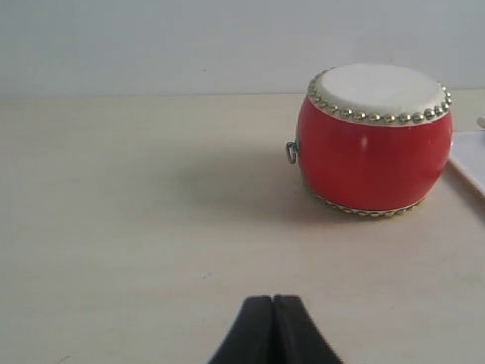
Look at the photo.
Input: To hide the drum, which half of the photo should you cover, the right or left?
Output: right
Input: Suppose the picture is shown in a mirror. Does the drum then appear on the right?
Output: no
